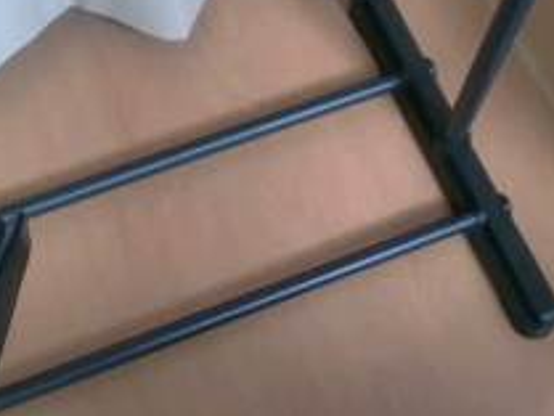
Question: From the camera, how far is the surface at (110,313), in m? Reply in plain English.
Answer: The surface at (110,313) sits 0.773m from the camera.

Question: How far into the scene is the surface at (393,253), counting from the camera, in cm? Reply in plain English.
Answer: Seen from the camera, the surface at (393,253) lies at a depth of 79.4cm.

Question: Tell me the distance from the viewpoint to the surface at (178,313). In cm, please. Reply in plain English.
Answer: The camera is separated from the surface at (178,313) by 77.7cm.

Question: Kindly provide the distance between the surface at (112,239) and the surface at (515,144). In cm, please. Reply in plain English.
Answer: The direct distance between the surface at (112,239) and the surface at (515,144) works out to 40.4cm.

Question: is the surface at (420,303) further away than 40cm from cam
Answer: yes

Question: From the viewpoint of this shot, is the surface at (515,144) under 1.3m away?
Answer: yes

